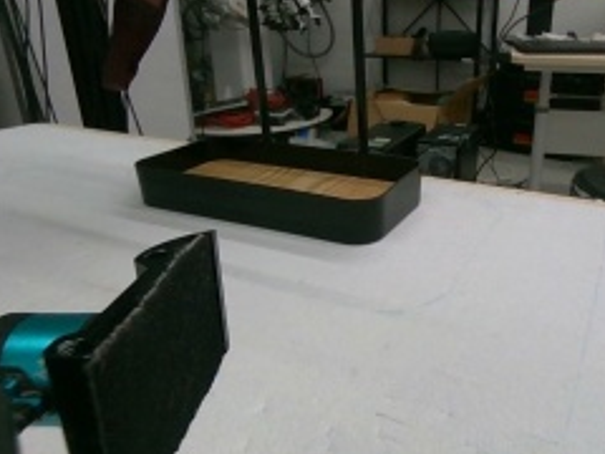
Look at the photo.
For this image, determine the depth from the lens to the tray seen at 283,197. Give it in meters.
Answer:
Approximately 0.353 meters.
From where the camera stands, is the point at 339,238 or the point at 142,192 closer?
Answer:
The point at 339,238.
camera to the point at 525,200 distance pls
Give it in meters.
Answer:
Approximately 0.389 meters.
